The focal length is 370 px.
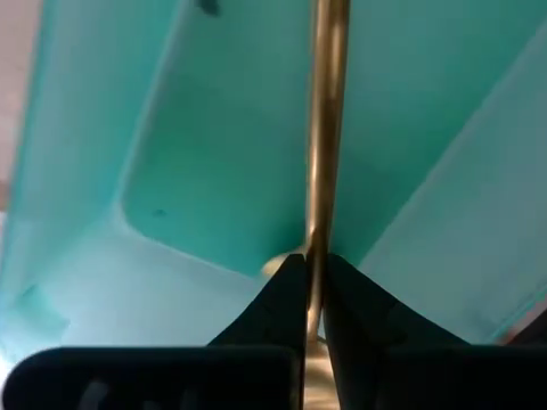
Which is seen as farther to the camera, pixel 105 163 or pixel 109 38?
pixel 105 163

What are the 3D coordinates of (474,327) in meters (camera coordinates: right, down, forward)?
(0.105, 0.064, 0.187)

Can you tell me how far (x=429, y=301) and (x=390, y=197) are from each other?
2.51 inches

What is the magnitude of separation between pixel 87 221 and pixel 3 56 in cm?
6.8

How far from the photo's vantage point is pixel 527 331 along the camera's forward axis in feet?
0.61

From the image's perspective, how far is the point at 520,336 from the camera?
18.8 cm

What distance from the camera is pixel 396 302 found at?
0.07 meters

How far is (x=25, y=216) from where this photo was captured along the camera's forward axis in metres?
0.16

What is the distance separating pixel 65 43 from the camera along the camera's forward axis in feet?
0.42

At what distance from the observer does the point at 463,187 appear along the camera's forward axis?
15.0 cm

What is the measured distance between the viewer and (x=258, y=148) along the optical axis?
0.14 m

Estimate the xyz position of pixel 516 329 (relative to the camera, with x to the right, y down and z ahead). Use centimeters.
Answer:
(12.7, 6.5, 18.8)

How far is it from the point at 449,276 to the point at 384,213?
0.162 ft

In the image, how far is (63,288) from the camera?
7.11 inches

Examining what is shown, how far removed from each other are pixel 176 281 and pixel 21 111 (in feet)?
0.31

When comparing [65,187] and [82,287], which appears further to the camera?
[82,287]

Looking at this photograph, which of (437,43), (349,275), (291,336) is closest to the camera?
(291,336)

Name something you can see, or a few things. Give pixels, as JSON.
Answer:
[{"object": "slim gold spoon", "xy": [325, 125]}]
